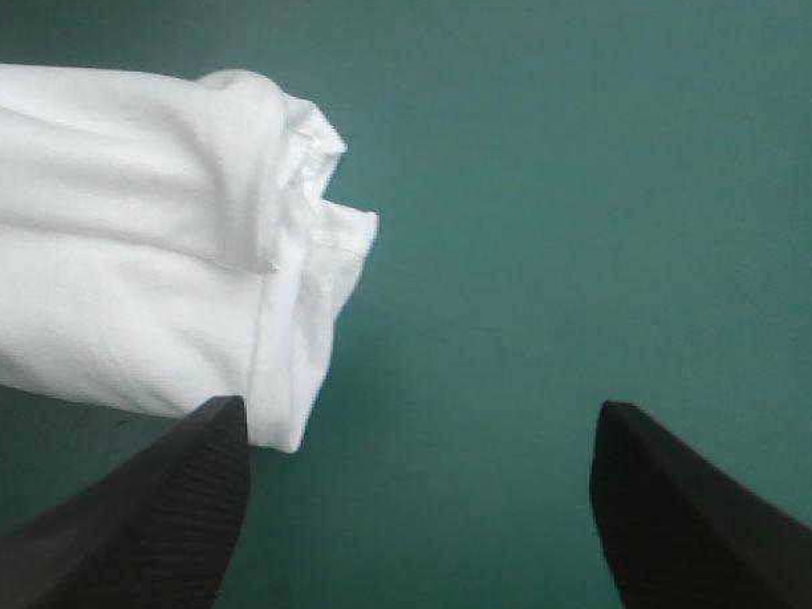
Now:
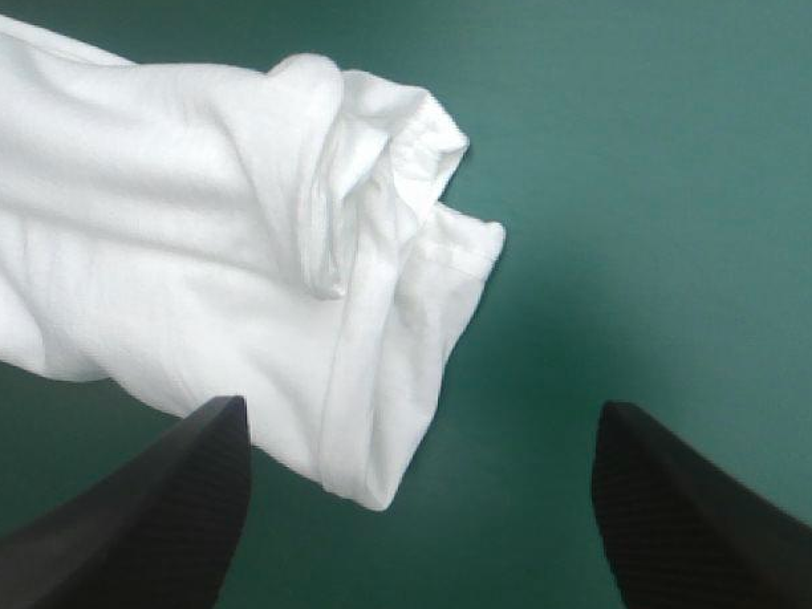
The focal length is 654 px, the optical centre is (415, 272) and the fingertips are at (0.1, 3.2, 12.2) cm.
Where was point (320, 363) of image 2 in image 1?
[245, 331]
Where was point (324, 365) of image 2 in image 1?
[248, 332]
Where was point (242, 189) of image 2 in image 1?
[200, 181]
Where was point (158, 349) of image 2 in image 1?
[86, 332]
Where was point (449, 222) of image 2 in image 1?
[335, 212]
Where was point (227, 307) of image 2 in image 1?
[154, 287]
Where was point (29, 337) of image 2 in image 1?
out of view
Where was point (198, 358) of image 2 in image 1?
[126, 337]
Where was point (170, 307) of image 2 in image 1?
[98, 290]
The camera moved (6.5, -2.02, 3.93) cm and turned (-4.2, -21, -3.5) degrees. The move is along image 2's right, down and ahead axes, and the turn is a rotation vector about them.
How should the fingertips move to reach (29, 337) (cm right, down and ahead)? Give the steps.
In image 1: out of view, so can't triangulate
Depth by eye ≈ 24.2 cm
Right of the camera ≈ -14.1 cm
Down from the camera ≈ 2.4 cm
Offset = (right, down, depth) − fingertips = (-14.1, 2.4, 24.2) − (0.1, 3.2, 12.2) = (-14.2, -0.8, 12.0) cm
Would closing now pinch that exact spot? no
